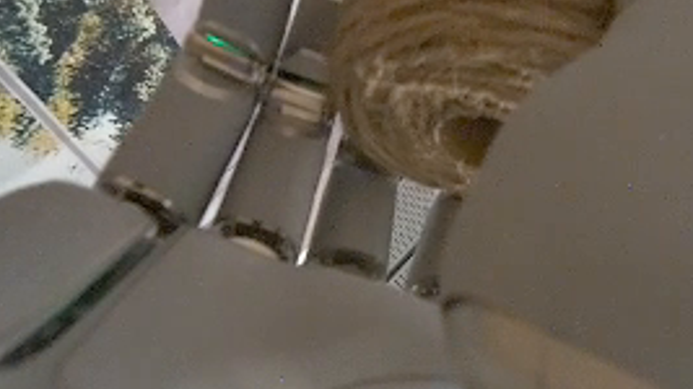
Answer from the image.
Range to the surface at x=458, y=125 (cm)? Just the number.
10
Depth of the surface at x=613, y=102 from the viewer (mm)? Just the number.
57
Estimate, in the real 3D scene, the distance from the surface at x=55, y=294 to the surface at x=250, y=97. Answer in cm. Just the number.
5
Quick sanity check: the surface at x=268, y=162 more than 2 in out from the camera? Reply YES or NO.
YES
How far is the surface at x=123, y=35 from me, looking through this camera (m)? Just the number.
0.51
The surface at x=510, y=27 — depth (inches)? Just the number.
3
